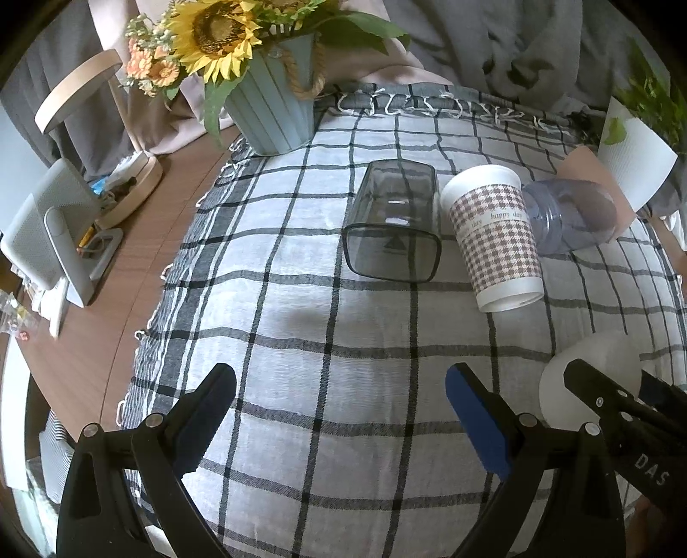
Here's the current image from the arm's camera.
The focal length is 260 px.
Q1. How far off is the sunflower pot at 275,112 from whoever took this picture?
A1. 25.7 centimetres

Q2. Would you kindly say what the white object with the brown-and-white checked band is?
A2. It is a paper cup.

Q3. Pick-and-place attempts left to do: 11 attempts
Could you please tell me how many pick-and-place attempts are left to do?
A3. There are 11 attempts left to do.

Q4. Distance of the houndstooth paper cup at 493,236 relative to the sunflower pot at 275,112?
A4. 27.6 centimetres

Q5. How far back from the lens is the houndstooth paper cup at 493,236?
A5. 14.6 centimetres

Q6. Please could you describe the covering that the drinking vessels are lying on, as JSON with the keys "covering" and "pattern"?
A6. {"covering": "cloth", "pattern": "dark grid lines on white"}

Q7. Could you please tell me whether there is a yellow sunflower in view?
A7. Yes, there is a yellow sunflower in view.

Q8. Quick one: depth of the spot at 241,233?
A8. 25.0 centimetres

